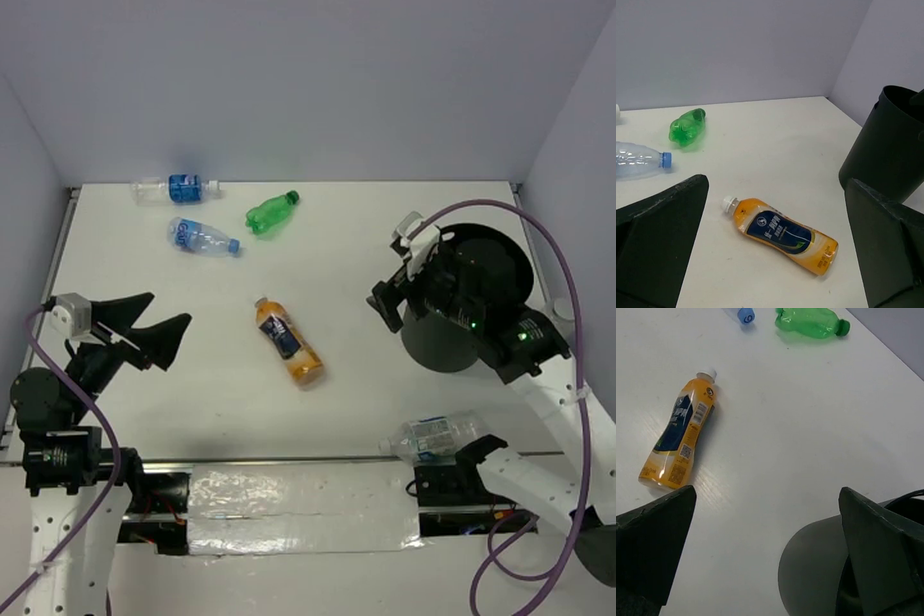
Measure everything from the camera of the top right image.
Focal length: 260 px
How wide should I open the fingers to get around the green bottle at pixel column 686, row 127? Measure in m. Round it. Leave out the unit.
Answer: 0.06
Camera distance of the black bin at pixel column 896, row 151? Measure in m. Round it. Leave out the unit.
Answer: 0.52
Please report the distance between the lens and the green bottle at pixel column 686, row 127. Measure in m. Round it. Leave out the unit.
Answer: 0.55
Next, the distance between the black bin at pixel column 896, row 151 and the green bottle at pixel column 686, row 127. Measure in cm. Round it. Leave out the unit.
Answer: 45
